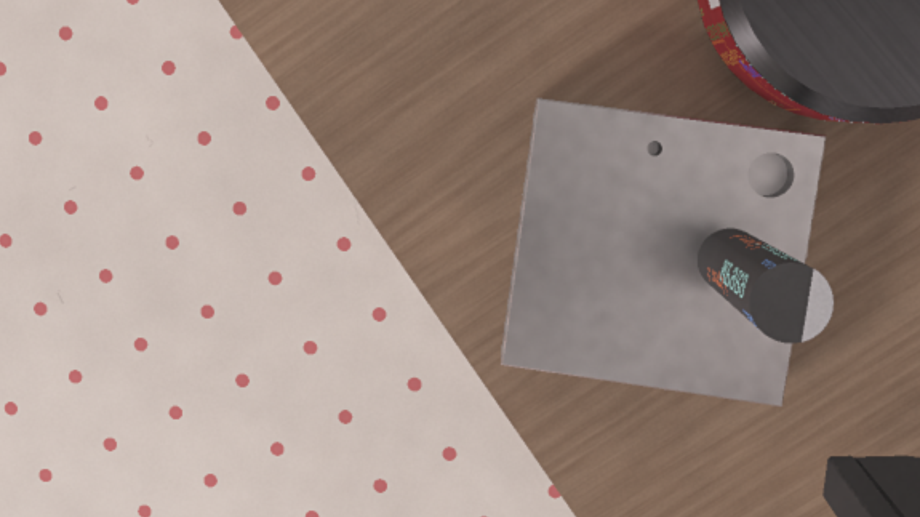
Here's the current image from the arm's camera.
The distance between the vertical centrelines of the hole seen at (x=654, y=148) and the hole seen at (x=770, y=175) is 3.2 cm.
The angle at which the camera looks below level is 81°.
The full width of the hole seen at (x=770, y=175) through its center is 1.2 cm.
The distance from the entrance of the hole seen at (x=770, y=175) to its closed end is 0.7 cm.
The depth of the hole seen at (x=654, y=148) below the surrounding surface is 0.7 cm.
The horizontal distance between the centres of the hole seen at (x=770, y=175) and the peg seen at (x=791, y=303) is 2.6 cm.
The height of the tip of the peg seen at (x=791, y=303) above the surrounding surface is 5.9 cm.
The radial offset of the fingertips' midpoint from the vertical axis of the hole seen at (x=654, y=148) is 6.2 cm.
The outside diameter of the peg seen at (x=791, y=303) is 1.8 cm.
